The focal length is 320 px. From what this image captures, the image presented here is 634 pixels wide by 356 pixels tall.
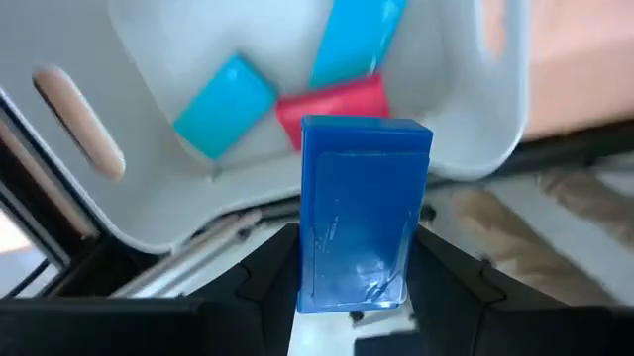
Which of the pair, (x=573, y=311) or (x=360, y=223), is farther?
(x=360, y=223)

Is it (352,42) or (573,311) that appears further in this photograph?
(352,42)

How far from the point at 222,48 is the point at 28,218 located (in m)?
0.194

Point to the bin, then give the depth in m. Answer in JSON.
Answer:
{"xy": [158, 59], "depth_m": 0.199}

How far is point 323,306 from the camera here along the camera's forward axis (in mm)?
93

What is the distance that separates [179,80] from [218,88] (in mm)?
32

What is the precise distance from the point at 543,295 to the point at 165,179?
0.191 m

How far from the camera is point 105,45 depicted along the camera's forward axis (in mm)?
184

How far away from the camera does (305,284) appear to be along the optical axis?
0.090 metres

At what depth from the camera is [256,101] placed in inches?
7.68

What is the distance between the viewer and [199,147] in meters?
0.211

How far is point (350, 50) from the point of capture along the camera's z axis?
181 mm

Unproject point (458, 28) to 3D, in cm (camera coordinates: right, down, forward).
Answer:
(7.3, -8.1, 16.8)

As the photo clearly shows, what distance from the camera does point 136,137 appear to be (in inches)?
7.48

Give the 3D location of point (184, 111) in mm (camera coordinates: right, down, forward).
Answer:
(-85, -44, 200)

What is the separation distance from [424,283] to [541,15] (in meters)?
0.181

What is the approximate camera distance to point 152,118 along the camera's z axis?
8.05 inches

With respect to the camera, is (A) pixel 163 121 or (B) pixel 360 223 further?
(A) pixel 163 121
